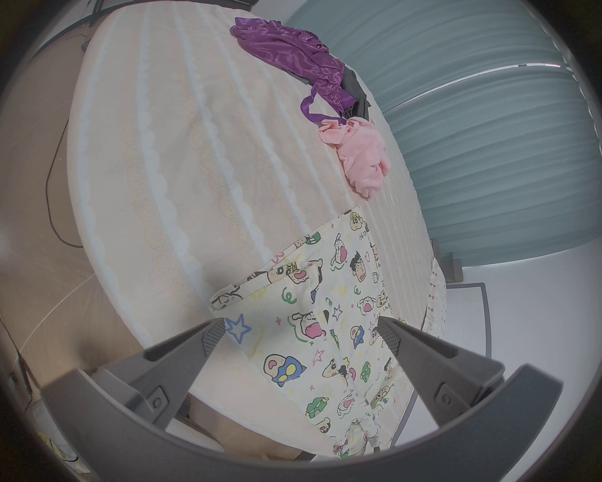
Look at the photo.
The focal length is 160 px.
distance camera to pixel (374, 255): 34.7 cm
deeper of pixel (322, 233) and pixel (402, 255): Pixel (402, 255)
closer one (pixel (198, 360), pixel (340, 303)): Pixel (198, 360)
estimated depth of pixel (187, 107): 13.8 cm
